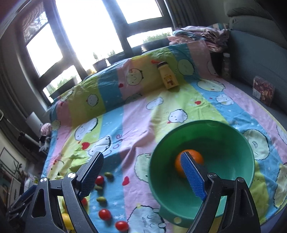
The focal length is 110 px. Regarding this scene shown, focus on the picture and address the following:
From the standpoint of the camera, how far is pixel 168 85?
0.494 metres

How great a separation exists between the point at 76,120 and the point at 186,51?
30.74 inches

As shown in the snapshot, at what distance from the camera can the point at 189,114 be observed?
0.353m

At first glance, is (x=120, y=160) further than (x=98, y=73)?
No

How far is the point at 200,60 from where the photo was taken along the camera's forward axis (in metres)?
0.505

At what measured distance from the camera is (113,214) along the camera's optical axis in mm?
193

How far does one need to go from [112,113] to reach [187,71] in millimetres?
472

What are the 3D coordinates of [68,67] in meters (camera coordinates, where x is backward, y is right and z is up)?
(-0.961, -0.859, 0.638)

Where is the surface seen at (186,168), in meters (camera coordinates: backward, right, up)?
(-0.095, 0.043, -0.045)

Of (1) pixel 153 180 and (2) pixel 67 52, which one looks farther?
(2) pixel 67 52

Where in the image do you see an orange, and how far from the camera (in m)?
(198, 156), 0.198 m

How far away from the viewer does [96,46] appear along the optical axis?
39.22 inches

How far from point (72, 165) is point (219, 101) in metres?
0.617

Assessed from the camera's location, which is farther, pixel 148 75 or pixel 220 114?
pixel 148 75

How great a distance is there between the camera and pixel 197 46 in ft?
1.519

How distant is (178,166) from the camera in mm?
204

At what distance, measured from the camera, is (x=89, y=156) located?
343mm

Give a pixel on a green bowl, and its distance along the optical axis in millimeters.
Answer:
[221,163], 199 millimeters

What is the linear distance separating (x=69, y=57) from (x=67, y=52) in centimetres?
7.0

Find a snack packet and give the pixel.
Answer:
[263,91]
